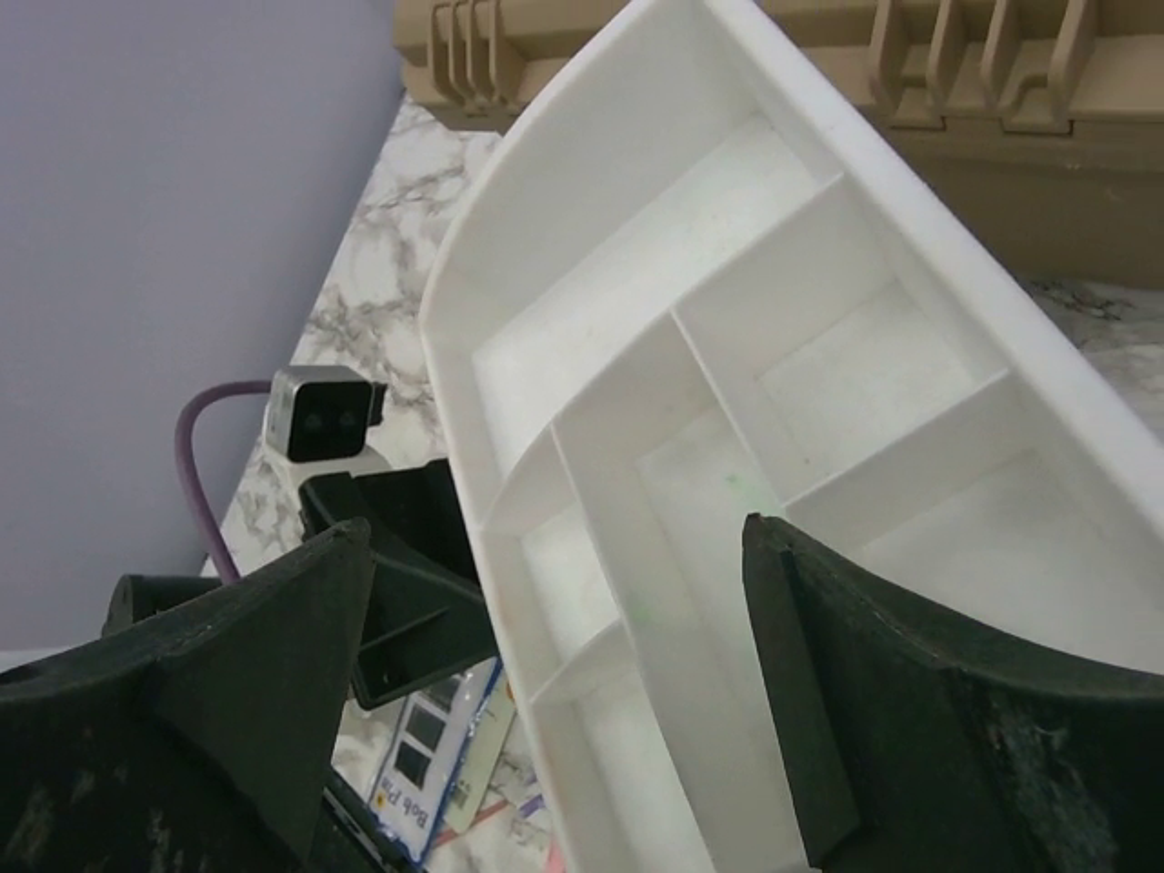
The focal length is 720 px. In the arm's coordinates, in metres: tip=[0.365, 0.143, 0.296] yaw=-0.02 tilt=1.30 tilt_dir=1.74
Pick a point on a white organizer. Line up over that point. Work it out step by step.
White organizer: at (704, 313)
Spot straight below the gripper: (714, 585)
Error right in the picture ≈ 0.021 m
Error up in the picture ≈ 0.064 m
Picture right, in the arm's axes = (cos(yaw), sin(yaw)) = (cos(-0.02), sin(-0.02)) = (1.000, -0.020)
Picture up, in the arm's axes = (-sin(yaw), cos(yaw)) = (0.020, 1.000)
Move = error right × picture right + error up × picture up = 0.021 × (1.000, -0.020) + 0.064 × (0.020, 1.000) = (0.022, 0.064) m
New position = tip + move = (0.365, 0.143) + (0.022, 0.064) = (0.387, 0.207) m
Length of the move = √(0.022² + 0.064²) = 0.068 m
Lined up already (within 0.02 m)? 0.068 ≥ 0.02, so no
